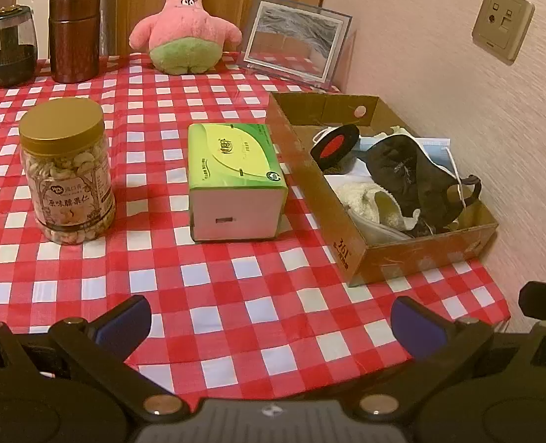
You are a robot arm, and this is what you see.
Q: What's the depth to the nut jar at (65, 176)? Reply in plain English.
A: 311 mm, roughly.
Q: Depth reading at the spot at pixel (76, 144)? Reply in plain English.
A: It's roughly 300 mm from the lens.
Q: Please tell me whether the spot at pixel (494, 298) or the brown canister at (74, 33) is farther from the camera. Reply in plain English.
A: the brown canister at (74, 33)
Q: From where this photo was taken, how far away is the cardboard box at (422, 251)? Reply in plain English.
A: That's 378 mm.
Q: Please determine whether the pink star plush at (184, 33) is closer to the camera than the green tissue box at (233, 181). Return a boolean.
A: False
